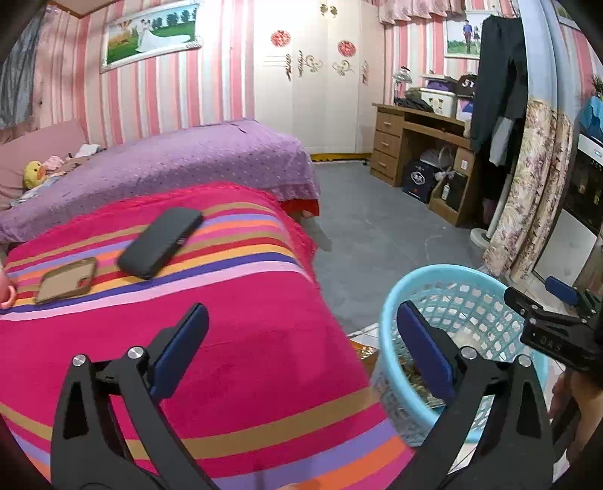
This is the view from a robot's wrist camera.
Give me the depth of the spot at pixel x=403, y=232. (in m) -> 1.325 m
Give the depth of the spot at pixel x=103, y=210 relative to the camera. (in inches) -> 13.8 in
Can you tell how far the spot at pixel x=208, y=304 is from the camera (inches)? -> 8.7 in
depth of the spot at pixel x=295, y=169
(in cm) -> 102.9 cm
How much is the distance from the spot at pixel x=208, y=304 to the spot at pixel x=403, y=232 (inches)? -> 52.0 in
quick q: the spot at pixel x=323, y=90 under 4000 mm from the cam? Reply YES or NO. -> YES
